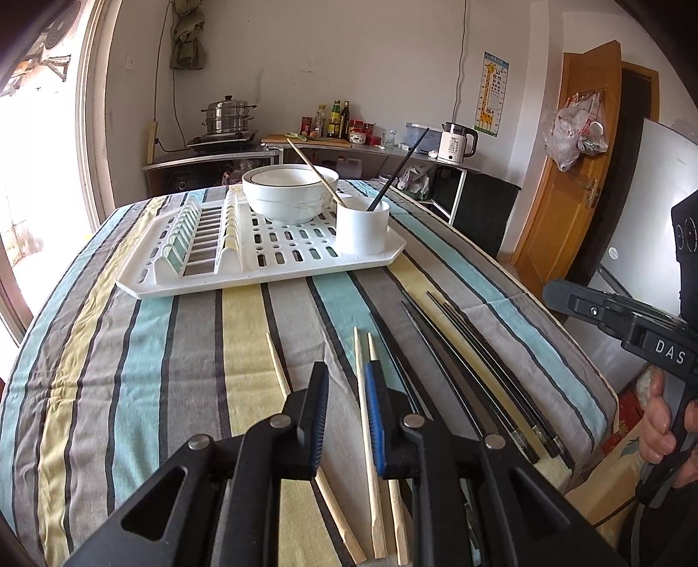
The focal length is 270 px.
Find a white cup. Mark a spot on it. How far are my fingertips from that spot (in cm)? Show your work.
Where the fingertips would meet: pixel (344, 369), depth ≈ 13.1 cm
White cup: pixel (362, 231), depth ≈ 32.1 cm
Ahead = object depth - fingertip depth = 32.1 - 13.1 = 19.0 cm
Right of the fingertips ≈ 2.2 cm
Down from the fingertips ≈ -11.9 cm
Distance = sqrt(ahead^2 + right^2 + down^2) = sqrt(19.0^2 + 2.2^2 + (-11.9)^2) = 22.5 cm
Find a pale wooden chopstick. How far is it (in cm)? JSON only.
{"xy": [396, 500], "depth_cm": 13.2}
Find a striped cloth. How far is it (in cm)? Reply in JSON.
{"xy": [185, 370], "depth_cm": 19.0}
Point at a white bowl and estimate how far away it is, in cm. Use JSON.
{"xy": [289, 193], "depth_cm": 34.2}
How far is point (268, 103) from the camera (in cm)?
127.7
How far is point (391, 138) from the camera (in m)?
1.45
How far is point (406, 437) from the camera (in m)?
0.07
